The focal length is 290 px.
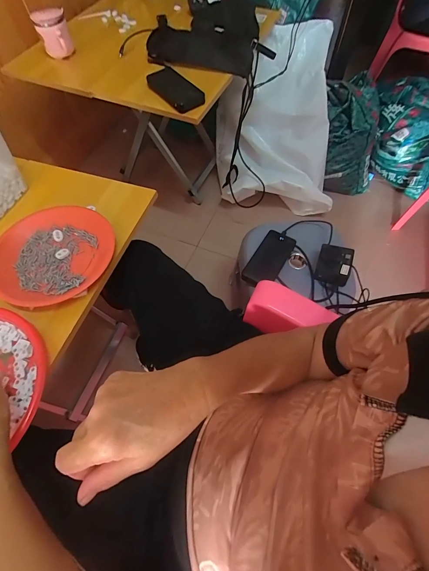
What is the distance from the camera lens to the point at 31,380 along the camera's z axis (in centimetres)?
39.5

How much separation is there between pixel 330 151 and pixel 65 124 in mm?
917

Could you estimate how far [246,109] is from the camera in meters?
0.88

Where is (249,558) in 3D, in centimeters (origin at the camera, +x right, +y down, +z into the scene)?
(3.0, 23.5, 25.4)

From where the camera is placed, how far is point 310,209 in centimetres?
108.8

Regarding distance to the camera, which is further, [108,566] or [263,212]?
[263,212]

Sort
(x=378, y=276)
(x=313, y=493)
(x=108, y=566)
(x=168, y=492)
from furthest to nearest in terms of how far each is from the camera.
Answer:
(x=378, y=276), (x=168, y=492), (x=108, y=566), (x=313, y=493)

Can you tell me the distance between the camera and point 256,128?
1.03 m

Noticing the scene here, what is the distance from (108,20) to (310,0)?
578mm

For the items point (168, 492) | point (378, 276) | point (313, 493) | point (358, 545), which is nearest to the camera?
point (358, 545)

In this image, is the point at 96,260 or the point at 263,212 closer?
the point at 96,260

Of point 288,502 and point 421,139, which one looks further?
point 421,139

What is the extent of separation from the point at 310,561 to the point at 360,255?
1142 mm

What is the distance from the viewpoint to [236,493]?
30.2 centimetres

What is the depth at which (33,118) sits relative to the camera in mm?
986

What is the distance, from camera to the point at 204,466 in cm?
33.7

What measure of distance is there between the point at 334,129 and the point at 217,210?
473mm

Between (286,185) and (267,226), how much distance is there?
33.7 centimetres

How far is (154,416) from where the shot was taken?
9.33 inches

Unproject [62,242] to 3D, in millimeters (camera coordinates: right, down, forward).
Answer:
(-261, -74, 508)

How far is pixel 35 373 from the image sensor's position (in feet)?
1.31

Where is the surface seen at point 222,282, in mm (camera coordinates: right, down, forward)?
(26, -10, 1006)

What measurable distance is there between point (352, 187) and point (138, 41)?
2.771 feet
